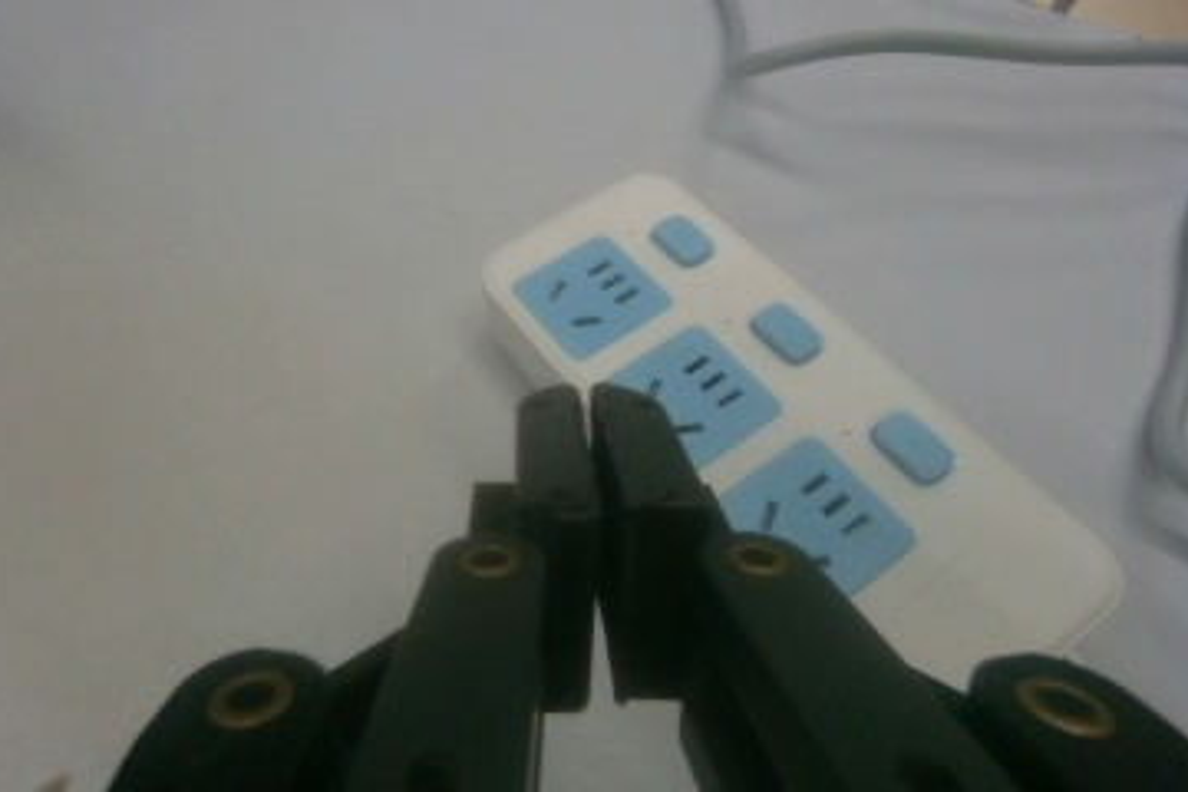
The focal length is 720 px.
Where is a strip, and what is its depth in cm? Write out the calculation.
Position in the image: (813, 404)
Edge pixels: (538, 229), (1063, 650)
Size in pixels = √((1063 − 538)² + (650 − 229)²) = 673 px
Physical size ≈ 16.4 cm
Distance from the camera = focal length × physical size / size in pixels = 720 × 16.4 / 673 = 17.5 cm
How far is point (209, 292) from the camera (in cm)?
25.5
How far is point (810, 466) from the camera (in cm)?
17.1
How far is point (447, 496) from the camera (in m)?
0.207
